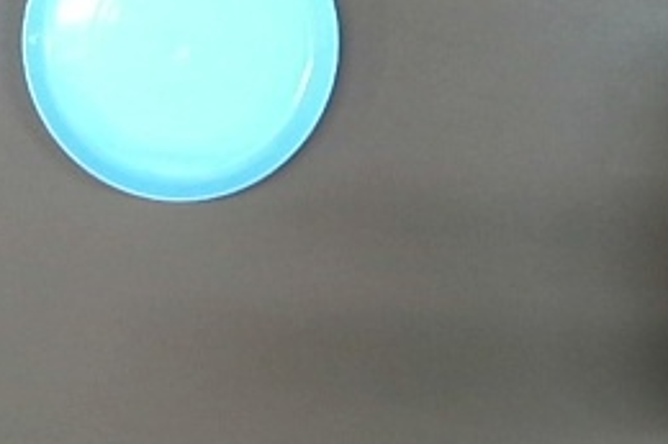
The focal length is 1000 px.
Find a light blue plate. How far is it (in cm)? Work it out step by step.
Position in the image: (181, 21)
Edges: (24, 43), (337, 43)
Apparent size = 337 - 24 = 313 px
True size ≈ 18.4 cm
Depth = focal length * true size / apparent size = 1000 * 18.4 / 313 = 58.8 cm
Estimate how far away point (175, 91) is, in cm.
59.8
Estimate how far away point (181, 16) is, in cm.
59.4
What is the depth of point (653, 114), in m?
0.61
